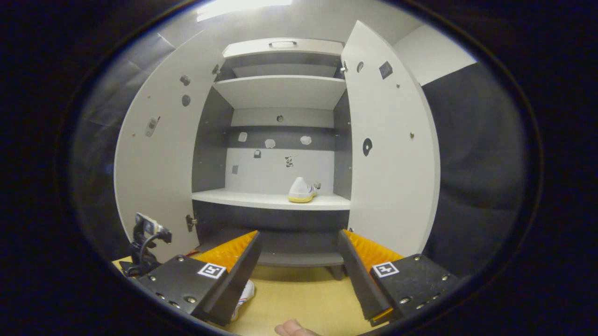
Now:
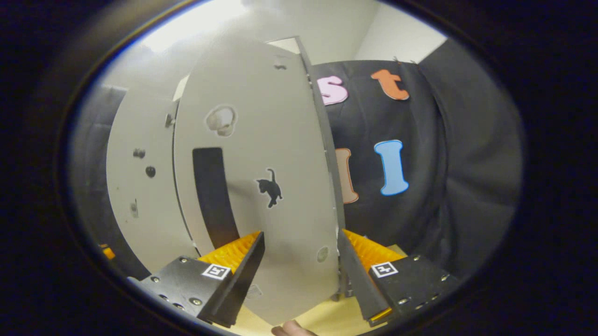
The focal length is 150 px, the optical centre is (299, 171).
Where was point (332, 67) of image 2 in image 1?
hidden
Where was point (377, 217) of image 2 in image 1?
hidden
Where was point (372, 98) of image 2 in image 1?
hidden
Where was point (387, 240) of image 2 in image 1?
hidden
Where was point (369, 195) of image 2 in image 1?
hidden
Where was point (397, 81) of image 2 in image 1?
hidden
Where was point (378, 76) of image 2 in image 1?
hidden
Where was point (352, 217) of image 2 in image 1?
hidden
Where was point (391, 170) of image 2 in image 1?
hidden
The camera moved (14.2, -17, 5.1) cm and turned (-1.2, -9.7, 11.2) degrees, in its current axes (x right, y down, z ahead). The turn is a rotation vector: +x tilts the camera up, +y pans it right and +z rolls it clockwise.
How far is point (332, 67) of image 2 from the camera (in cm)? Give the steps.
Same point in image 1: hidden, so can't triangulate
Depth ≈ 74.9 cm
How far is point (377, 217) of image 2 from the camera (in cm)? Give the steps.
Same point in image 1: hidden, so can't triangulate
Depth ≈ 75.2 cm
